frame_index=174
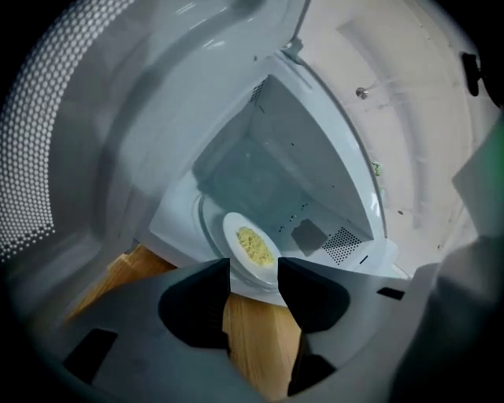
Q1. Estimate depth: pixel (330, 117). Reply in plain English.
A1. That's 8.0cm.

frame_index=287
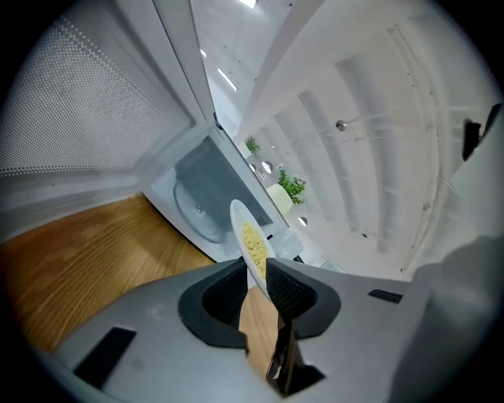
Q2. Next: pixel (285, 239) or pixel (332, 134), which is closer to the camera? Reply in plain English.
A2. Pretty sure it's pixel (285, 239).

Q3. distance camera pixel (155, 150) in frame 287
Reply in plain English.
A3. Looks like 15.8cm.

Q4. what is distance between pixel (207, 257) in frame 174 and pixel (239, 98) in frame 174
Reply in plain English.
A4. It comes to 16.0cm.

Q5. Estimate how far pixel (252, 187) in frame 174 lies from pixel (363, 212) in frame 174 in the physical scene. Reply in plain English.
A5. Just about 28.0cm.

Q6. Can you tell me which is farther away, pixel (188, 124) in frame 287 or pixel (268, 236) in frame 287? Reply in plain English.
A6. That's pixel (268, 236) in frame 287.

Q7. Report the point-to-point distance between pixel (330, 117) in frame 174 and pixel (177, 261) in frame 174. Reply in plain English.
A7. Just about 20.7cm.

